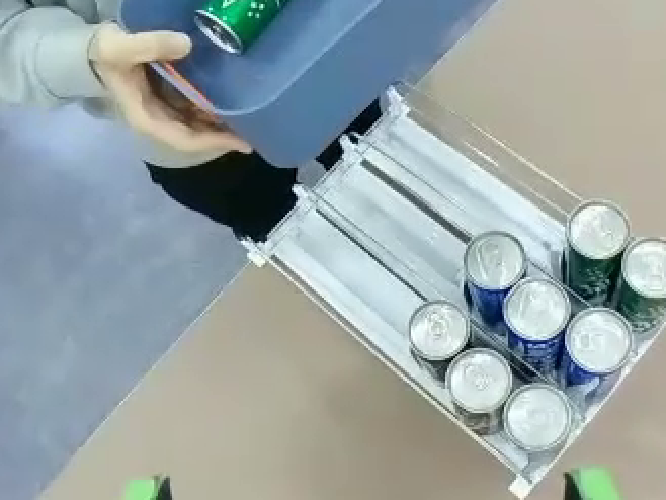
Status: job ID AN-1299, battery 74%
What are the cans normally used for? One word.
Drinking

Point 373,239 vs point 614,260: how much deeper into the scene is the first?
0.203 m

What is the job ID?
The job ID is AN-1299.

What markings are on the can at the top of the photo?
It has small white markings on a green background.

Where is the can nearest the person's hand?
In the blue bin

What's the depth to point 571,446?
0.629 m

Tell me if the dispenser @ 369,223 is nearer to the camera than 1.6 m. Yes or no?
yes

Which is closer to the camera if you compare point 654,96 and point 626,413?
point 626,413

